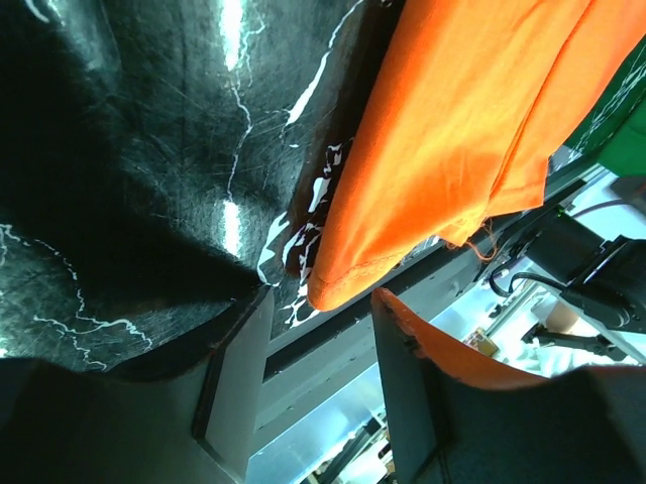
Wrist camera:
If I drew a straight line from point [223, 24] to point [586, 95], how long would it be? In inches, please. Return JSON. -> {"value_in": 8.9}
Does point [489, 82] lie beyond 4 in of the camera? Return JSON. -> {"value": true}
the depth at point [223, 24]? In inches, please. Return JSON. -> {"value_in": 2.9}
